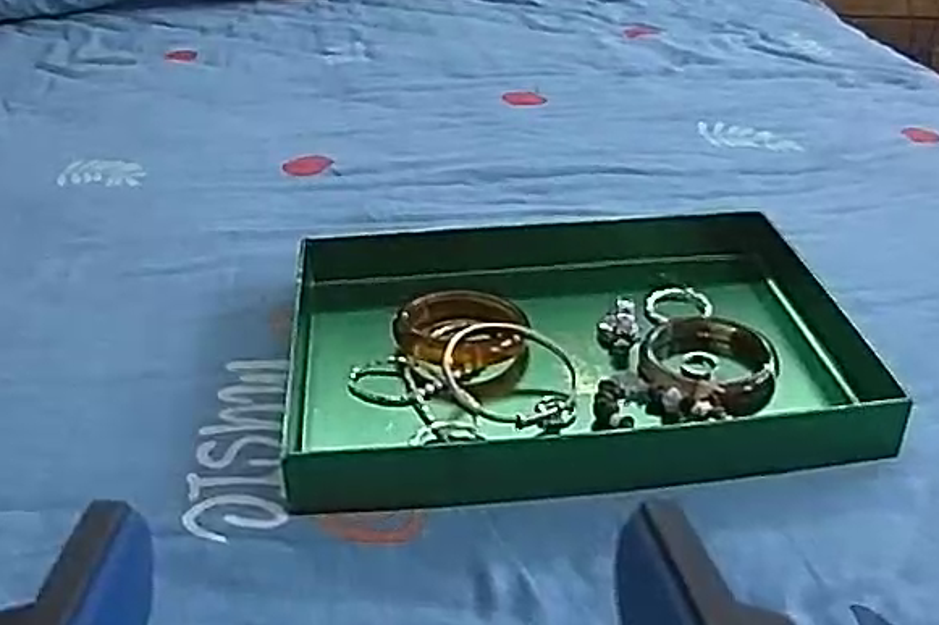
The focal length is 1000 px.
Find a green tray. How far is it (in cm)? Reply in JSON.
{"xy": [349, 454], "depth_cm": 42.6}
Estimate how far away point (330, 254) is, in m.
0.62
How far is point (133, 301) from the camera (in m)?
0.63
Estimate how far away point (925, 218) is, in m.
0.68
